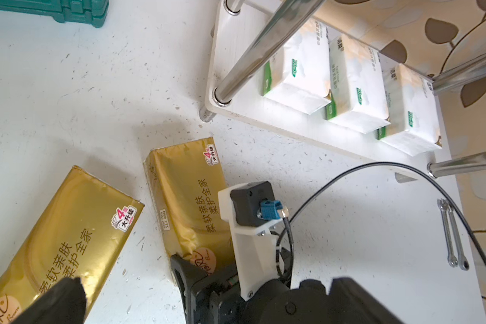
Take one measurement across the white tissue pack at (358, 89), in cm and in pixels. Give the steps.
Actual span ~ 13.6 cm
Endpoints: (356, 130), (361, 43)
Apparent span = sqrt((361 - 356)**2 + (130 - 43)**2) = 87 px
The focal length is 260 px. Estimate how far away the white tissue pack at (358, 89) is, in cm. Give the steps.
Depth = focal length * actual span / apparent span = 260 * 13.6 / 87 = 40.6 cm
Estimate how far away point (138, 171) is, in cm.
35.7
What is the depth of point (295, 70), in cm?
35.5
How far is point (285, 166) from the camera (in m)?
0.46
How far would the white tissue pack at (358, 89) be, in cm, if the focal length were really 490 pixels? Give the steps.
Depth = focal length * actual span / apparent span = 490 * 13.6 / 87 = 76.6 cm
